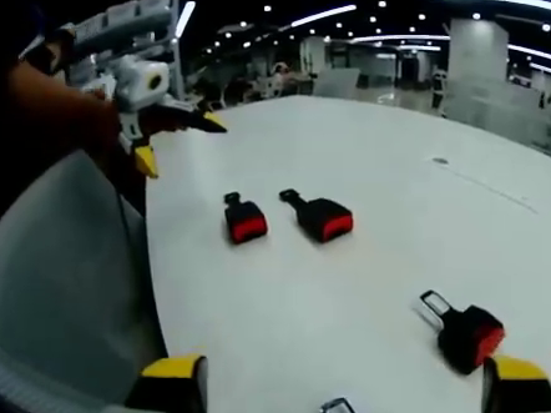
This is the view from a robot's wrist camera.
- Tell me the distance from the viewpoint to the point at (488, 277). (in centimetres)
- 21.9 centimetres.
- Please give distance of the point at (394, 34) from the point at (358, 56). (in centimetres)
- 106.0 centimetres.
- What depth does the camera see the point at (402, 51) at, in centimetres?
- 488.3 centimetres.
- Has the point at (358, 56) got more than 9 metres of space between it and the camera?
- No.
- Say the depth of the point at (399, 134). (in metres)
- 0.729 metres.
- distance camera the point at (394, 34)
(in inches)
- 186.8 inches.
